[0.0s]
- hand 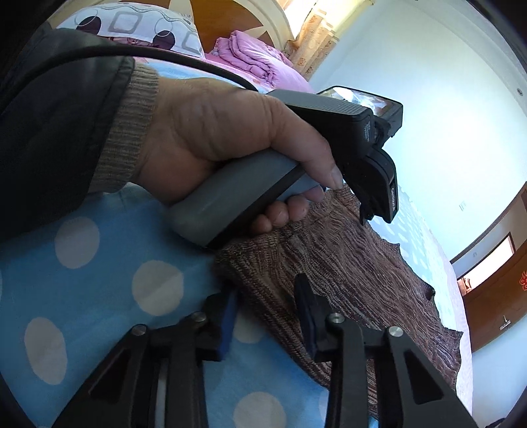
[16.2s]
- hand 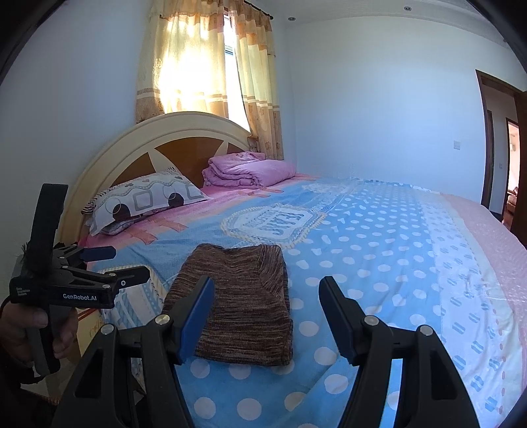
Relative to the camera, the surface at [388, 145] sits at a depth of 71.3 inches.
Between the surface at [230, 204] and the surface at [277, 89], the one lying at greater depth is the surface at [277, 89].
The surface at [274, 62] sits 64.3 inches from the camera.
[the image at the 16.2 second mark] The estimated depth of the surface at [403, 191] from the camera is 41.3 inches.
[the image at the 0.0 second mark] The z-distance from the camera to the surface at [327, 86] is 71.2 inches.
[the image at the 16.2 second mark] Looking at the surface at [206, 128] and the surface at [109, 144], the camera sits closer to the surface at [109, 144].
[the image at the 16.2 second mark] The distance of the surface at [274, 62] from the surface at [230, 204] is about 73.4 inches.
